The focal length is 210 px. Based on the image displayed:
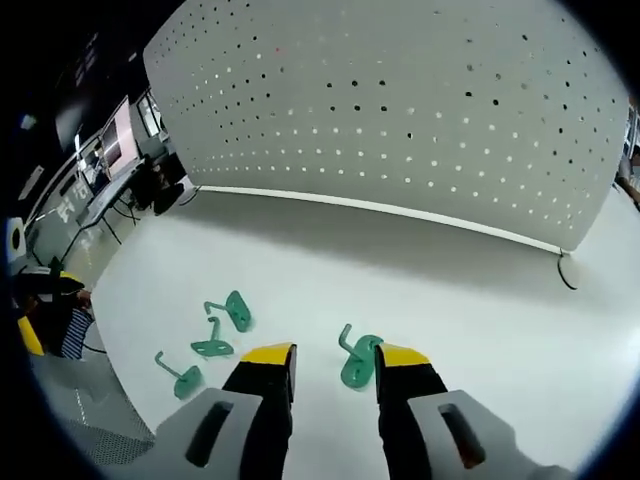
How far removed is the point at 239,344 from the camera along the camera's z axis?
0.167 meters

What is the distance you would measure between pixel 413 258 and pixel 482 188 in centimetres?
10.8

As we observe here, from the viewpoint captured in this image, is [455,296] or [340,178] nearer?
[455,296]

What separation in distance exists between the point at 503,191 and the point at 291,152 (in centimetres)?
25.0

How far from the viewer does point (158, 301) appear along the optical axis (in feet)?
0.684

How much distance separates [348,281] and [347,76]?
0.643ft

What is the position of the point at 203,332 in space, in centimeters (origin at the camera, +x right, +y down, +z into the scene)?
(-13.4, 9.0, 17.7)

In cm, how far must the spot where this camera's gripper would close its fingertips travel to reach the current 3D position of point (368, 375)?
4.4

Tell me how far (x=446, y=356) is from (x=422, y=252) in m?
0.109

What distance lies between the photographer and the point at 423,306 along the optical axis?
0.169 metres

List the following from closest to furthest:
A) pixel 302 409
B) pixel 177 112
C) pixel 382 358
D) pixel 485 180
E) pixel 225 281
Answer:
pixel 382 358 < pixel 302 409 < pixel 485 180 < pixel 225 281 < pixel 177 112

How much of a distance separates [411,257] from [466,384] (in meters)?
0.135

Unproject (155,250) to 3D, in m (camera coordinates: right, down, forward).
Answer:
(-0.321, 0.008, 0.284)

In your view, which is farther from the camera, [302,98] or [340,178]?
[340,178]

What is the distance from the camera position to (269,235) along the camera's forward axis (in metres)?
0.256

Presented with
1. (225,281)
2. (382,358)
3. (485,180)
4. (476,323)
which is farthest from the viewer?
(225,281)

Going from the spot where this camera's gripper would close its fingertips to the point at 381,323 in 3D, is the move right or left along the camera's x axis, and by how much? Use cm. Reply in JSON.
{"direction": "right", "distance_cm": 3.0}

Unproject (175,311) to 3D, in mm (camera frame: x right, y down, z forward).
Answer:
(-192, 80, 197)

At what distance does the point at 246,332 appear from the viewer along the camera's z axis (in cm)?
17.5

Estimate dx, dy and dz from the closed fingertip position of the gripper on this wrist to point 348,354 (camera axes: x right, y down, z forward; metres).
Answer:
(0.001, 0.031, 0.025)

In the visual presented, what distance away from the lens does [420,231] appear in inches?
8.90

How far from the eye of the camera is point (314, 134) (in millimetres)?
212

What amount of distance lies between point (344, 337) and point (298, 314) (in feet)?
0.159

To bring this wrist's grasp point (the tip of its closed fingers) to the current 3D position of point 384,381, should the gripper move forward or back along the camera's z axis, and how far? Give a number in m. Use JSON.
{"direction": "back", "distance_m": 0.055}

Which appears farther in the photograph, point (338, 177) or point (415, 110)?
point (338, 177)

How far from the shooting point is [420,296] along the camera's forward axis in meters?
0.176

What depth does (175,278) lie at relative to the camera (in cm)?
23.2
